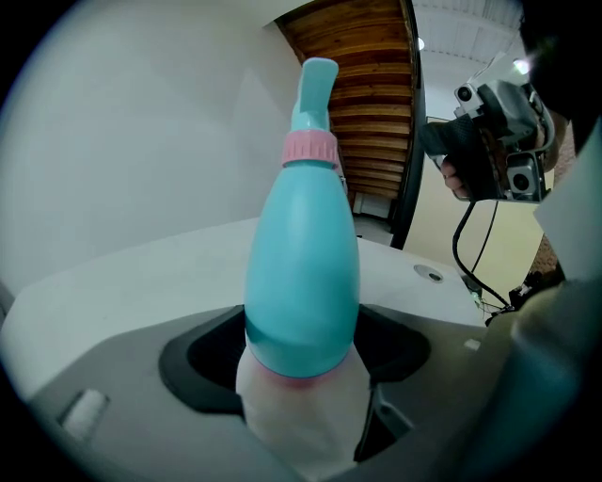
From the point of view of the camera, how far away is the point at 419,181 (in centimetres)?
130.6

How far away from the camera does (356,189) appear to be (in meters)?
3.063

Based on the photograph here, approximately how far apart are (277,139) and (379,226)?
3.217 meters

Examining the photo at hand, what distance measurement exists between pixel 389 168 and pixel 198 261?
2865 mm

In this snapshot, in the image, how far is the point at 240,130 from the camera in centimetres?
88.8

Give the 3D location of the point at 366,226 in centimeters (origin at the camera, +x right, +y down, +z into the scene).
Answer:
(161.1, -30.1, 330.9)

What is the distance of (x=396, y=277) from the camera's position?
20.5 cm

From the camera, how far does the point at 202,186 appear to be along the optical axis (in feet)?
2.722

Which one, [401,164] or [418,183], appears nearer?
[418,183]

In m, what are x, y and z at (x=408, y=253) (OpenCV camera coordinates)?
(0.266, 0.037, 0.302)

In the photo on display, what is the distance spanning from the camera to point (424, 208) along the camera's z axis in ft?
3.800

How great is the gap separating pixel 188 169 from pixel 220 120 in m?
0.422

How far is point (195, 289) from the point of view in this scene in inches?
5.63

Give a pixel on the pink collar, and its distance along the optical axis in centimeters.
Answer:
(310, 148), 5.4 centimeters

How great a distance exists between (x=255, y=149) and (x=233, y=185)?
0.374 m

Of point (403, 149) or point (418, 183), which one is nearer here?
point (418, 183)

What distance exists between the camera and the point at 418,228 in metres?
1.242

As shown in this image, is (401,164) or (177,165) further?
(401,164)
